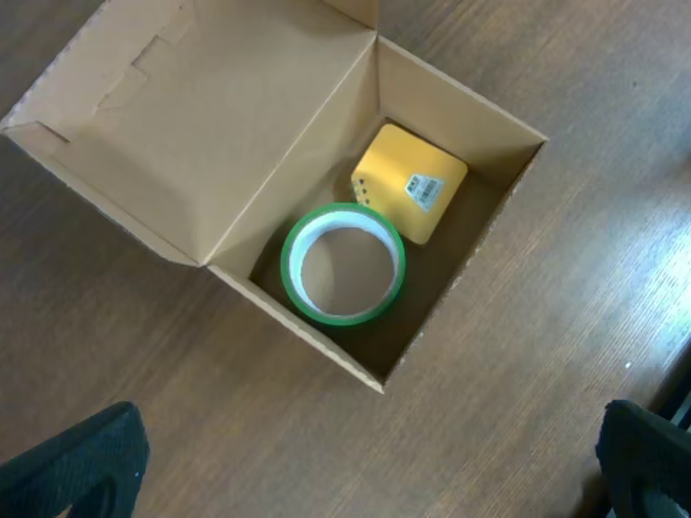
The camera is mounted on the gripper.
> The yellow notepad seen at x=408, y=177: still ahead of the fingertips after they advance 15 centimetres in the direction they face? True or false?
true
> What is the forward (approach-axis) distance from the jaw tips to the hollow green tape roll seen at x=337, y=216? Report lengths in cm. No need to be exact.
26 centimetres
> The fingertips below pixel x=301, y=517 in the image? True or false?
false
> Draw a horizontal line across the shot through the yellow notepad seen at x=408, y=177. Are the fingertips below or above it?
below
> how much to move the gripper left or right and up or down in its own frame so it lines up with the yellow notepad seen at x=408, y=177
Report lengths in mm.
24 millimetres right, 35 millimetres down
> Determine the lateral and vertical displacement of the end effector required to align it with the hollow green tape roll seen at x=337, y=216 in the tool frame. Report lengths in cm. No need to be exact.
3 centimetres left, 5 centimetres down
